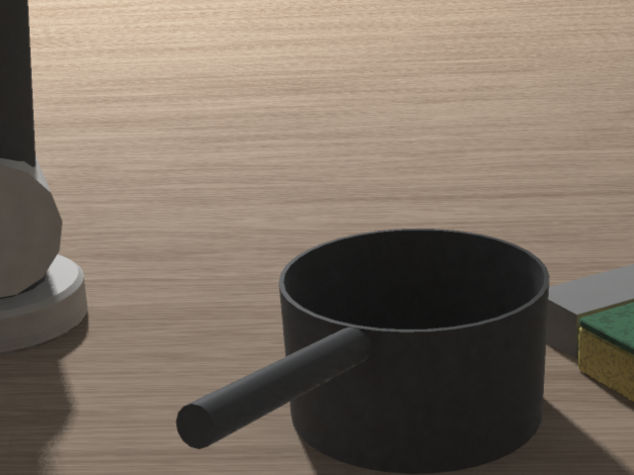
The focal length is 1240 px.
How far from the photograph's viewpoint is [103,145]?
4.747 ft

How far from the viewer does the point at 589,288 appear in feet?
2.974

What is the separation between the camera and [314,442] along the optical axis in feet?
2.544

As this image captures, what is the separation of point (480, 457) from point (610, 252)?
1.205 ft

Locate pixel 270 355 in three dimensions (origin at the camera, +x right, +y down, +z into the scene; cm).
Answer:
(-3.4, 8.6, 90.4)

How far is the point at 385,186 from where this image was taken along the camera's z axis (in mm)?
1257

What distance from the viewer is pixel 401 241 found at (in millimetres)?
867

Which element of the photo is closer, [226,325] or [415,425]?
[415,425]

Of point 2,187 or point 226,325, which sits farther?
point 226,325

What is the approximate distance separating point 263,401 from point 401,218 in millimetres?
576

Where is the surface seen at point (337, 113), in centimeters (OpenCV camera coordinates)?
(2.5, -15.4, 153.3)

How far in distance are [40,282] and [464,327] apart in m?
0.390

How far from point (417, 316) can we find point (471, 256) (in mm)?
62

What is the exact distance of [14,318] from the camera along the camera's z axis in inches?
36.02

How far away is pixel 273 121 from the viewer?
1513 millimetres

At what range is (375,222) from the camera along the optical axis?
3.804ft

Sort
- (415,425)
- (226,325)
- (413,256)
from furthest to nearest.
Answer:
1. (226,325)
2. (413,256)
3. (415,425)
